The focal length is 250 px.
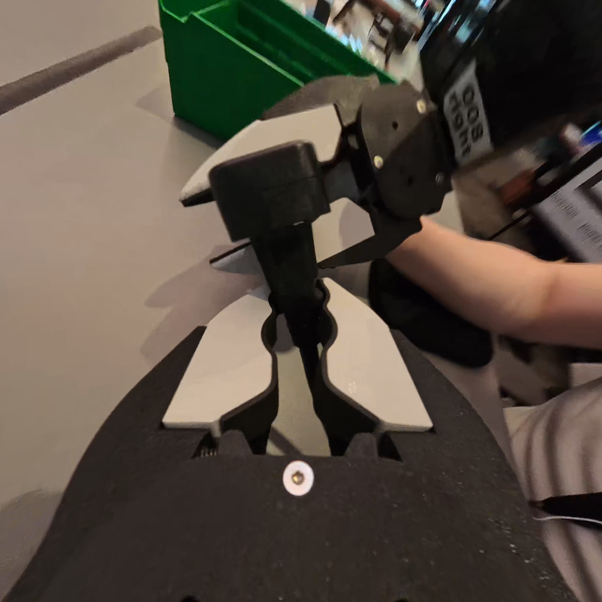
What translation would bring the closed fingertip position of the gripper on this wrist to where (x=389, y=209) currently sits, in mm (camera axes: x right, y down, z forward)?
(52, -44, 1)

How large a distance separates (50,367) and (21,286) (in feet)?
0.204

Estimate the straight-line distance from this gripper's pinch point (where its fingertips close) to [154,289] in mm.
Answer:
132

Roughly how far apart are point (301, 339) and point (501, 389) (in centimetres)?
54.8

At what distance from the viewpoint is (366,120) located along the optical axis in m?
0.135

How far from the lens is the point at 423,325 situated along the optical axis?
290 mm

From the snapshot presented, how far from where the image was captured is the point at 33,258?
0.180m

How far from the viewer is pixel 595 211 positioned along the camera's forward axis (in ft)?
1.776

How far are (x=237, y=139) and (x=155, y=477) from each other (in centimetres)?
13.6

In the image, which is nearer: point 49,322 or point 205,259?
point 49,322

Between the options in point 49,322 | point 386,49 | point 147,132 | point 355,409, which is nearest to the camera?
point 355,409

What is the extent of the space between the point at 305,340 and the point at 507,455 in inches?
11.85

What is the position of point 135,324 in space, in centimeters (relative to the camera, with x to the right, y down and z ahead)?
(-12.2, 1.8, 18.6)

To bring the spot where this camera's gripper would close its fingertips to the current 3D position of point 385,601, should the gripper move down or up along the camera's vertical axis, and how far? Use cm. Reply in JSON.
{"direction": "down", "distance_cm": 5.2}

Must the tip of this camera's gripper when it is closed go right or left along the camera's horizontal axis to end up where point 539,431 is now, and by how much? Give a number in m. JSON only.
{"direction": "right", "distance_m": 0.275}

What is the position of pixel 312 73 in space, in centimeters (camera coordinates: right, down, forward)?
(1.8, -35.7, 39.7)

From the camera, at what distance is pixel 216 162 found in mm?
122

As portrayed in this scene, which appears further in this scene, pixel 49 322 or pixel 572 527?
pixel 572 527

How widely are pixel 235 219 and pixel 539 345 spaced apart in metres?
2.326

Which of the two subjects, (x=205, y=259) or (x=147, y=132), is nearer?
(x=205, y=259)

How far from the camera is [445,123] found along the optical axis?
0.144m

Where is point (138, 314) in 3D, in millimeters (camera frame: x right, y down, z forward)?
(-123, 11, 191)

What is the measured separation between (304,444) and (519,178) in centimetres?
359.2

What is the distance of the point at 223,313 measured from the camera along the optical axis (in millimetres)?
101

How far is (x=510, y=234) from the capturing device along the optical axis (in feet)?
7.697

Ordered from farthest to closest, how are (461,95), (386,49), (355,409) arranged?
(386,49) > (461,95) > (355,409)

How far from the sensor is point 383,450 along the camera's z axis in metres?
0.063
